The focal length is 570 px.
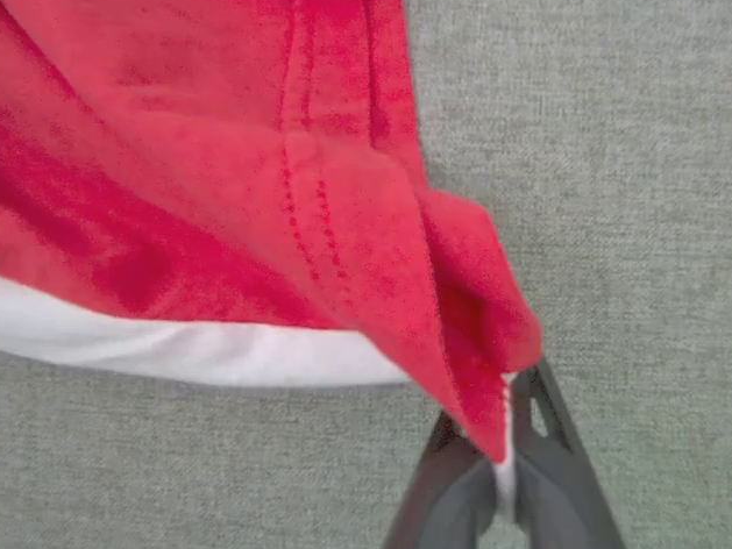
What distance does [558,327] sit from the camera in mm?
119

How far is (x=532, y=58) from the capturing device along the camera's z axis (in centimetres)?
13.0

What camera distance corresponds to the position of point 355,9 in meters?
0.142

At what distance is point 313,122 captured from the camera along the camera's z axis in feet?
0.463

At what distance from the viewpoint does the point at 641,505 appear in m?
0.109

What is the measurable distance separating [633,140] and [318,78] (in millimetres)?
73

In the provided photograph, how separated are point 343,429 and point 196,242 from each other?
0.053 m

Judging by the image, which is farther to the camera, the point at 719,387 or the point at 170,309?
the point at 170,309

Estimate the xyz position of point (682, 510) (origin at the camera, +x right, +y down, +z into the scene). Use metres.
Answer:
(0.066, 0.050, 0.106)

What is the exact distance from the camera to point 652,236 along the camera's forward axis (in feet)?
0.382

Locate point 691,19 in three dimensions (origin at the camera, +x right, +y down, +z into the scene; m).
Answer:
(0.074, -0.060, 0.124)

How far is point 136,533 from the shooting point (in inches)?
5.36

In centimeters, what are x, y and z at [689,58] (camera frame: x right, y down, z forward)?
(7.2, -5.0, 12.2)

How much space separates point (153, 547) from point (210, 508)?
15 mm

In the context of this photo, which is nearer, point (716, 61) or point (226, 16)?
point (716, 61)

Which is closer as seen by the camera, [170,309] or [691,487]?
[691,487]

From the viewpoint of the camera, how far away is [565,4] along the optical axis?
132 mm

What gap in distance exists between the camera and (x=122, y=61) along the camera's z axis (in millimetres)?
140

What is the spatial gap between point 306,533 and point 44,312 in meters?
0.077

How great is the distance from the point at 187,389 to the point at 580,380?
8.7 cm

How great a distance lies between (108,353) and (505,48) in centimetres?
11.3
